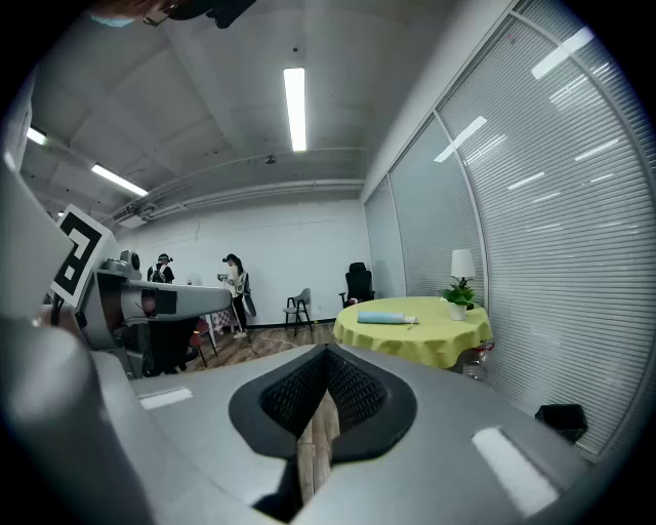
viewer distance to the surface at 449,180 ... 1.0 meters.
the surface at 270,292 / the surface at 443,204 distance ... 3.1 meters.
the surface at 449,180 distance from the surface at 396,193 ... 0.9 meters.
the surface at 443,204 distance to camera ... 1.1 meters.
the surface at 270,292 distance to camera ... 3.0 meters.
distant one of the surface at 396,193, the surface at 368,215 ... The surface at 368,215.
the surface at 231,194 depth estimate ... 2.6 meters.
